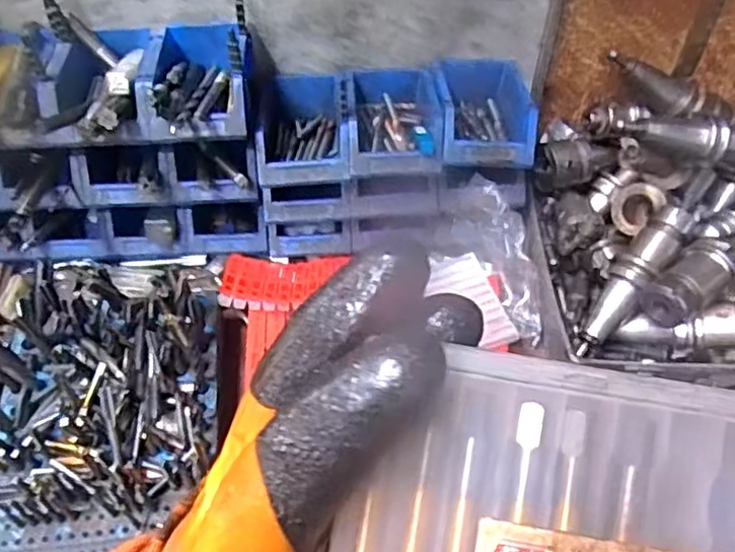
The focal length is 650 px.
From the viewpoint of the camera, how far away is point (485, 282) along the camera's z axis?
80.2 centimetres

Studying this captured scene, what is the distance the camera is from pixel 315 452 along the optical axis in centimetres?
14.1

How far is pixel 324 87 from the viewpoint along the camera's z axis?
811 mm

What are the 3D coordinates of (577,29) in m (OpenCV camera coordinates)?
(0.249, -0.293, 0.783)

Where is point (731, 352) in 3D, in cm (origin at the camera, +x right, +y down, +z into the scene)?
(38.9, 8.2, 71.2)

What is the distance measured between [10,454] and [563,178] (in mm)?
694

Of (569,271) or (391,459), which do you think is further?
(569,271)

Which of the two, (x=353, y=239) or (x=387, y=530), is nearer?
(x=387, y=530)

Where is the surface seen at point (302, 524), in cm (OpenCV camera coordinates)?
(-1.5, 5.6, 14.6)

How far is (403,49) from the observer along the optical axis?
80.7 cm

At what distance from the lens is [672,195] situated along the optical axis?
804mm

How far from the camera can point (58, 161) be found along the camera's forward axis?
2.627 ft

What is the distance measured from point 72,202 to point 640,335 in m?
0.664

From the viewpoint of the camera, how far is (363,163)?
752 millimetres

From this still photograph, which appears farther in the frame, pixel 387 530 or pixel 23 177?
pixel 23 177

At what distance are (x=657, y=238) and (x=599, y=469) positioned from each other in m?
0.613

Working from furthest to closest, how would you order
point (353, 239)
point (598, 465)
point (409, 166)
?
point (353, 239)
point (409, 166)
point (598, 465)

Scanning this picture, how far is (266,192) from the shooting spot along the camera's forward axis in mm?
780

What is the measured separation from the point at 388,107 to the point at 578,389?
2.226ft

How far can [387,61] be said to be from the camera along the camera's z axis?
83.3 centimetres

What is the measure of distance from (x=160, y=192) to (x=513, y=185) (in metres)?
0.428

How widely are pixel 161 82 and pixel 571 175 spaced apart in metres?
0.494

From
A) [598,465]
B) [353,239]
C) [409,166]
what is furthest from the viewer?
[353,239]
